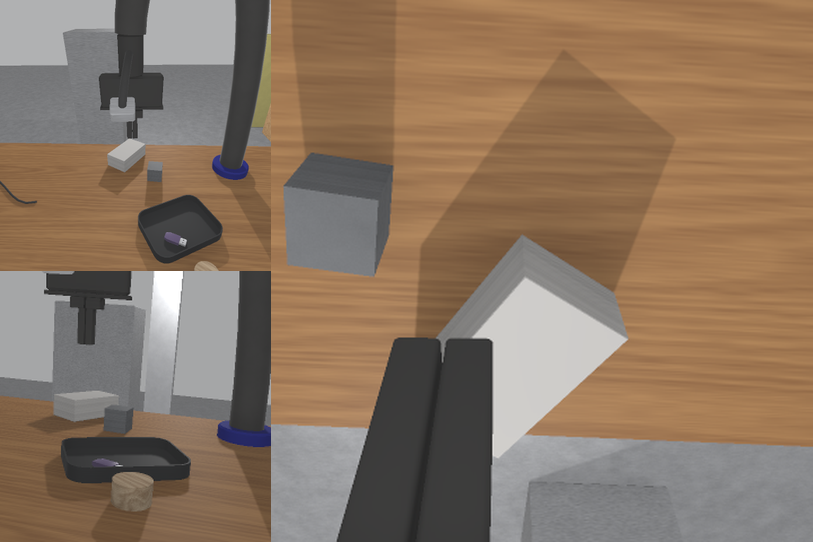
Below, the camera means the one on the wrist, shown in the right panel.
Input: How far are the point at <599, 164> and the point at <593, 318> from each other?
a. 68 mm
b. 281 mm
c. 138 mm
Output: a. 68 mm
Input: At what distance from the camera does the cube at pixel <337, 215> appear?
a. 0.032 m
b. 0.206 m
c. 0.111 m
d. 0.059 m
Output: b. 0.206 m
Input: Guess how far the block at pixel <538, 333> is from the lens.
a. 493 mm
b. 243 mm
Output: b. 243 mm
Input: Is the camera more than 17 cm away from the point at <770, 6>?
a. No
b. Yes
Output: b. Yes
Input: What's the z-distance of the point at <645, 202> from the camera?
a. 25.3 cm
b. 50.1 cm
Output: a. 25.3 cm
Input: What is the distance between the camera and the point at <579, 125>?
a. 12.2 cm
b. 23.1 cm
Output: b. 23.1 cm
